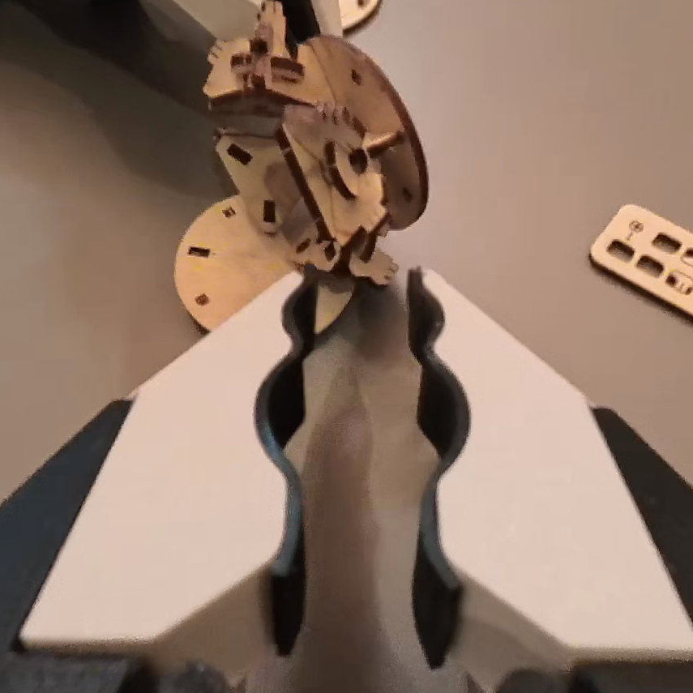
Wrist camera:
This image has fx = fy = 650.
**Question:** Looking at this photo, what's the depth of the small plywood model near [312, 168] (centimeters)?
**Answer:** 14.0 centimeters

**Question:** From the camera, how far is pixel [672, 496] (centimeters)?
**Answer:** 7.9 centimeters

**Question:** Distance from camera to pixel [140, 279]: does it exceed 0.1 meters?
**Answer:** yep

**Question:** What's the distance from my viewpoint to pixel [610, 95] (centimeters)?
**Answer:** 21.8 centimeters

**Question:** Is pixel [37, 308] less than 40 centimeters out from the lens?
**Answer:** yep

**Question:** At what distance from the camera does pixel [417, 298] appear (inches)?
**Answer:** 5.0 inches

